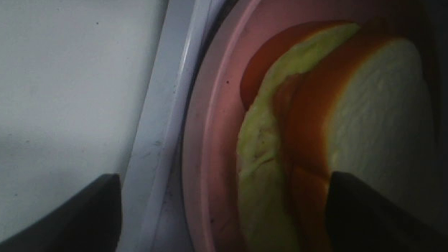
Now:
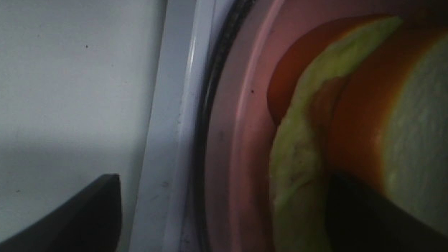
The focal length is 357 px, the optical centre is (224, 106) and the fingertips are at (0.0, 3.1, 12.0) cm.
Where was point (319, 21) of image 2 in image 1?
[289, 23]
